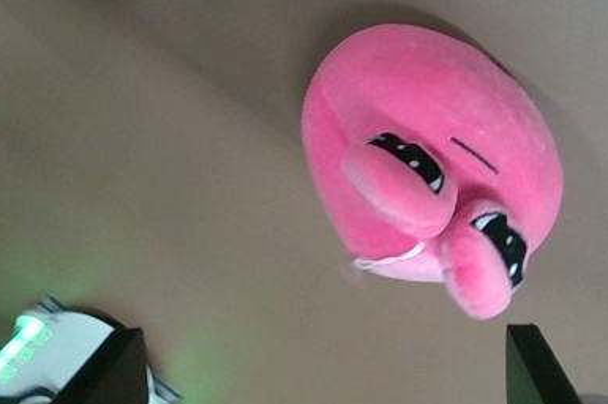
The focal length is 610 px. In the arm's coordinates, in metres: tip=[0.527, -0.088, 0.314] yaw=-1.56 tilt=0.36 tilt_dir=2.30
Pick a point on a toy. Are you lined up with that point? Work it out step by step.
Toy: at (435, 160)
Spot straight below the gripper: (441, 97)
Error right in the picture ≈ 0.003 m
Error up in the picture ≈ -0.023 m
Picture right, in the arm's axes = (cos(yaw), sin(yaw)) = (cos(-1.56), sin(-1.56)) = (0.011, -1.000)
Picture up, in the arm's axes = (-sin(yaw), cos(yaw)) = (1.000, 0.011)
Move = error right * picture right + error up * picture up = 0.003 * (0.011, -1.000) + (-0.023) * (1.000, 0.011) = (-0.023, -0.003) m
Target = tip + move = (0.527, -0.088) + (-0.023, -0.003) = (0.504, -0.091) m
Distance to move = sqrt((-0.023)^2 + (-0.003)^2) = 0.023 m
Lined up (within 0.02 m)? 0.023 >= 0.02, so no
